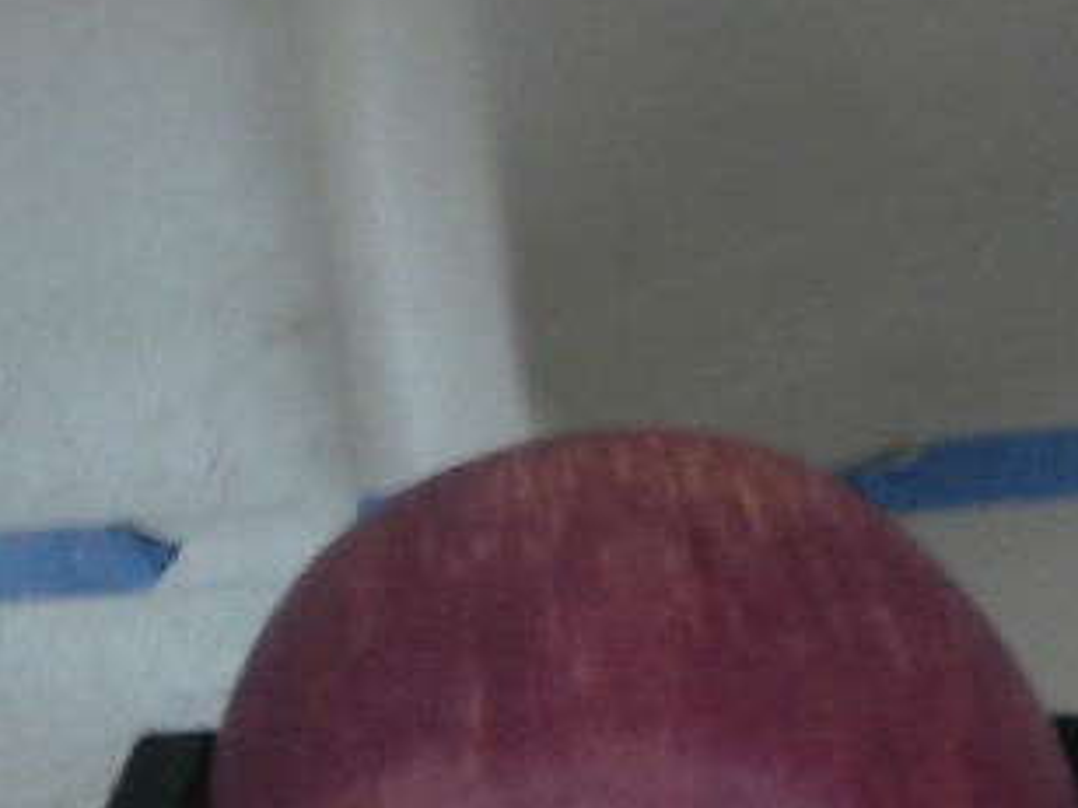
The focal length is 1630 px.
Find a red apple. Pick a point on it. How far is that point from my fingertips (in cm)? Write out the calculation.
Where the fingertips would meet: at (623, 781), depth ~ 16.0 cm
Red apple: at (624, 736), depth ~ 12.0 cm
Forward = object depth - fingertip depth = 12.0 - 16.0 = -4.0 cm
Right of the fingertips ~ -0.3 cm
Down from the fingertips ~ -1.8 cm
Distance = sqrt(forward**2 + right**2 + down**2) = sqrt((-4.0)**2 + (-0.3)**2 + (-1.8)**2) = 4.4 cm
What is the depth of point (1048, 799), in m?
0.128
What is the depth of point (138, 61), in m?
0.207
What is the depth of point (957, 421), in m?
0.209
